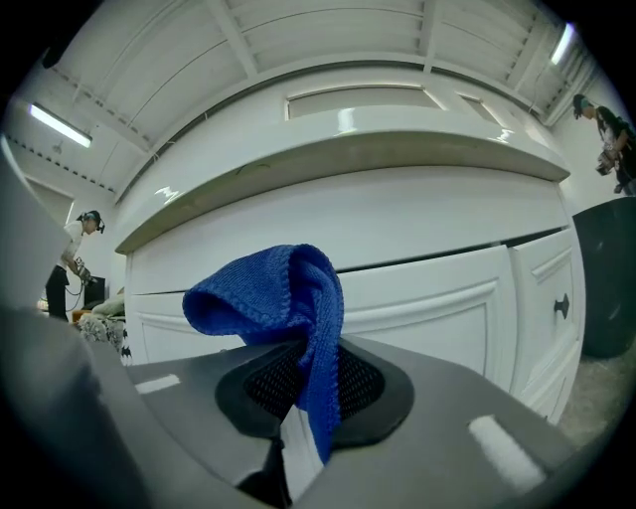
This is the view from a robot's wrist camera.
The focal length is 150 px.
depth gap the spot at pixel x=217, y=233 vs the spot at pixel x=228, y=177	3.1 cm.
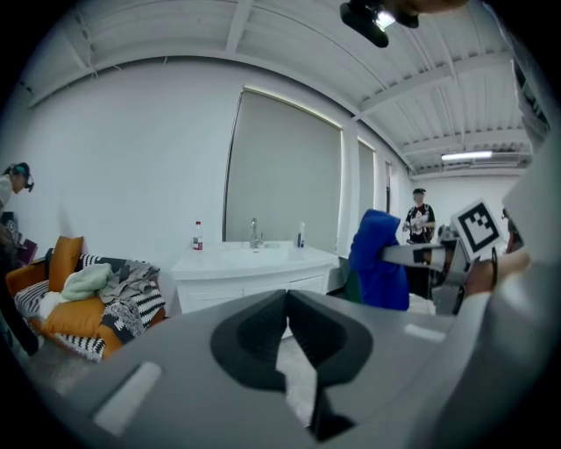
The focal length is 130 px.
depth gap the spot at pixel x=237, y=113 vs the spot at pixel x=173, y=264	20.1 cm.
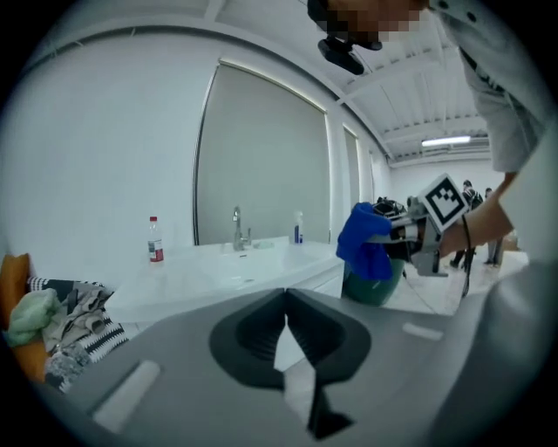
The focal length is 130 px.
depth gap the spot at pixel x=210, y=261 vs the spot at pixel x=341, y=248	31.5 cm.
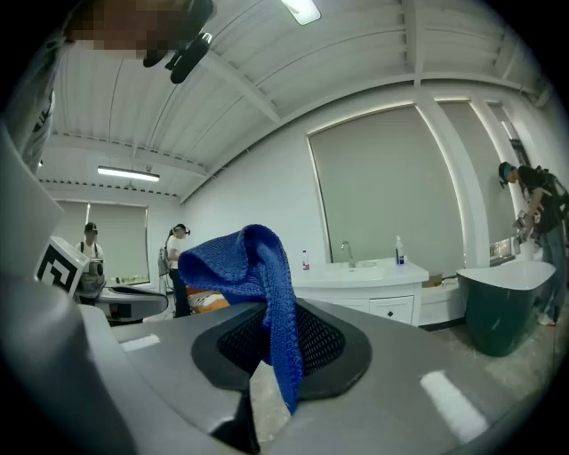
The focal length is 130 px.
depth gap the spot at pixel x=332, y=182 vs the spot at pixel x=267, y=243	138.0 cm.
